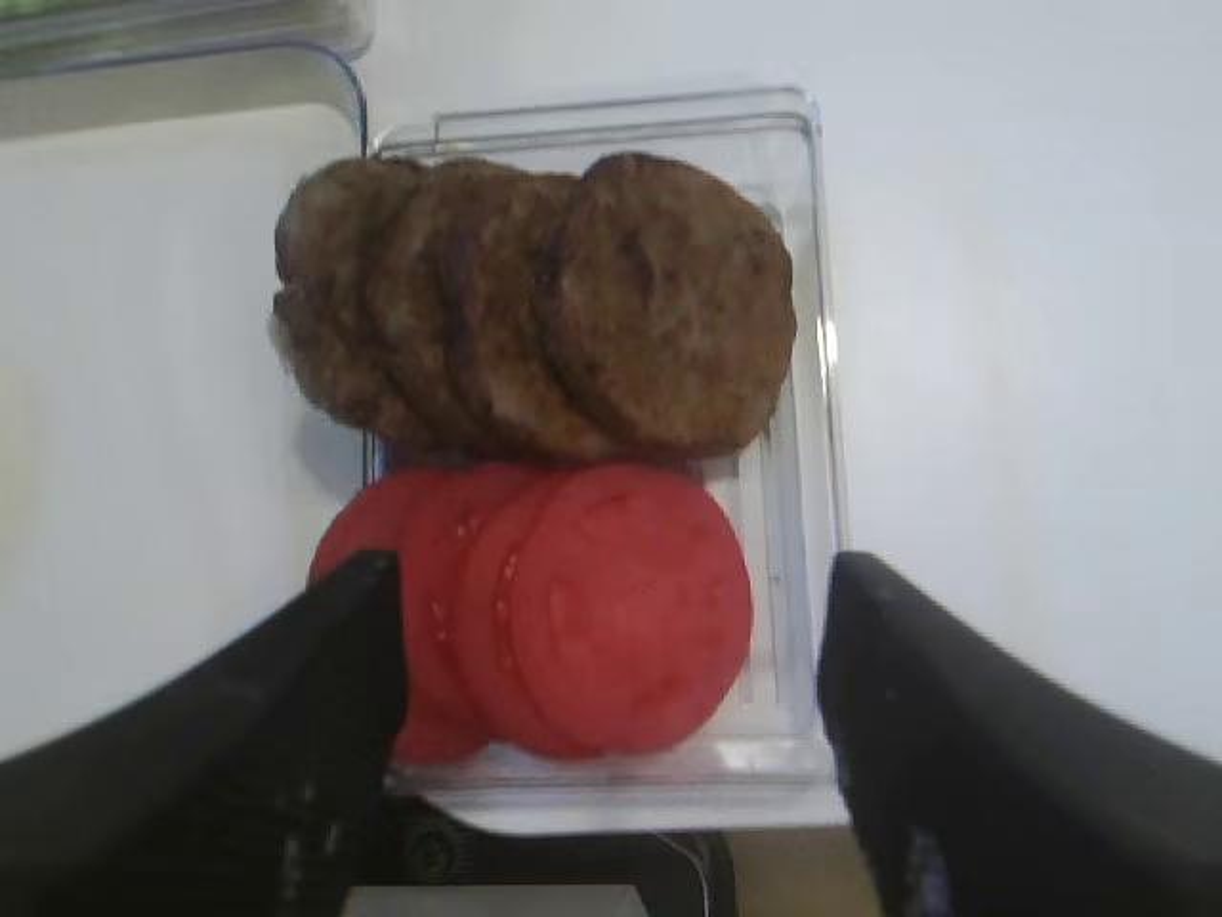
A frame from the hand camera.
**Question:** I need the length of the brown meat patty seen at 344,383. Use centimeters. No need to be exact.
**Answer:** 5

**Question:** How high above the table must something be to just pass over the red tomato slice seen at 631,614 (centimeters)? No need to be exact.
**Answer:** 5

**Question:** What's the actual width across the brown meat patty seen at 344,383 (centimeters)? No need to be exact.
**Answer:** 2

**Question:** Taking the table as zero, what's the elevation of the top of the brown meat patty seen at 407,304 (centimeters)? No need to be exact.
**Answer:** 7

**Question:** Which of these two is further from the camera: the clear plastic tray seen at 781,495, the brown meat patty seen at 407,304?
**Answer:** clear plastic tray

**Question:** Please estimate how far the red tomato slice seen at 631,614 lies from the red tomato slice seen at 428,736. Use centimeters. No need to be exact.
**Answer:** 6

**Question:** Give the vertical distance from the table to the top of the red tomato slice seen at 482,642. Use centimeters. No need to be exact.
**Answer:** 5

